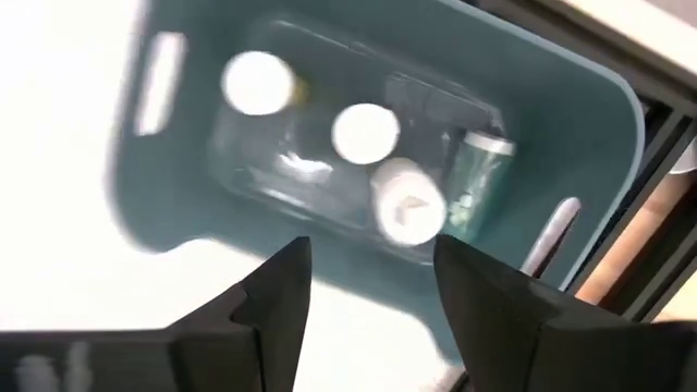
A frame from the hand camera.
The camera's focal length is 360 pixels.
From the wrist camera view, how far is the bin seen at x=174, y=185 from the fingertips? Reply in plain English.
Straight-line range from the fingertips to the bin seen at x=174, y=185: 12.9 cm.
